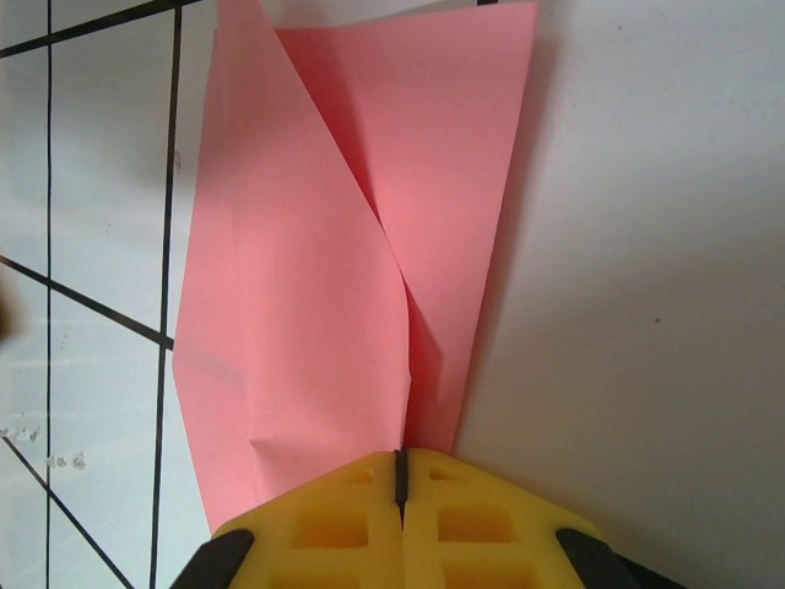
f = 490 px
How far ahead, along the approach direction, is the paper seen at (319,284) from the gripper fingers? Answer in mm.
27 mm

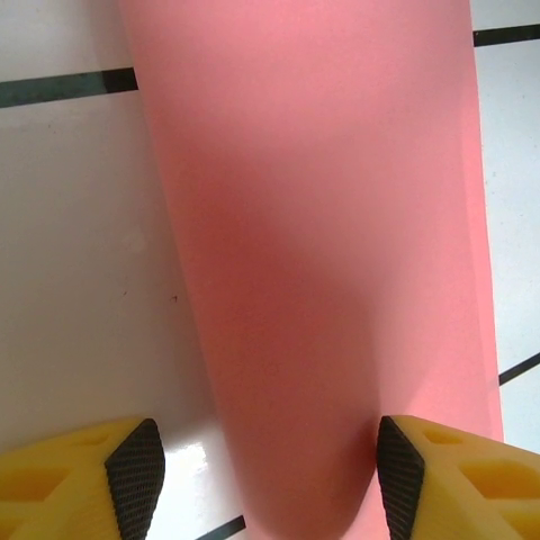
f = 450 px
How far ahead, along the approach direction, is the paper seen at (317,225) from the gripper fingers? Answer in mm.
24 mm

